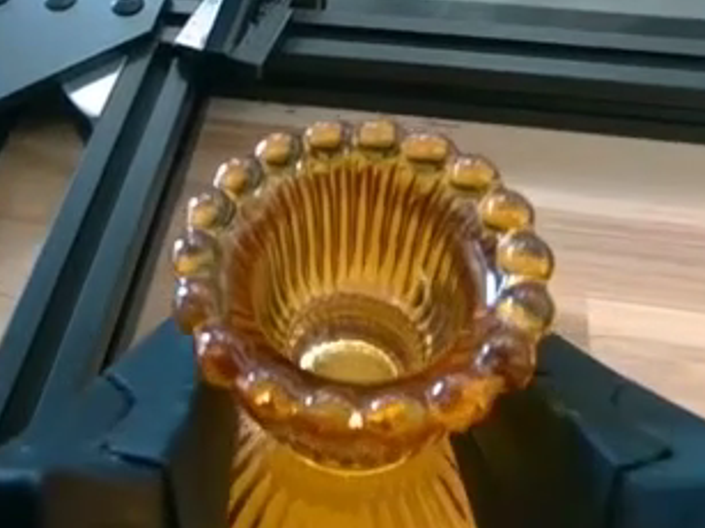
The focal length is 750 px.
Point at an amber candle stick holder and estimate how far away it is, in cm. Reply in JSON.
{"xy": [366, 258], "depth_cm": 9.3}
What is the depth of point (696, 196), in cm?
18.8
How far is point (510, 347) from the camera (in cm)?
7.2
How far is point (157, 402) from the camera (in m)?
0.069
